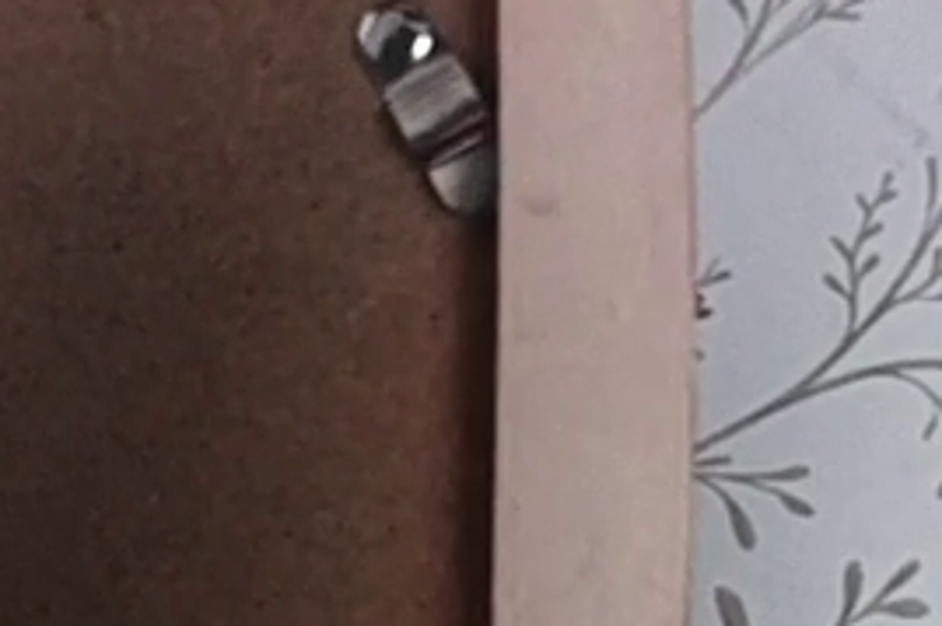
Width across the small metal clip at x=439, y=113, please.
roughly 0.4 inches

Tell me the distance from the camera to the small metal clip at x=439, y=113.
roughly 5.1 inches

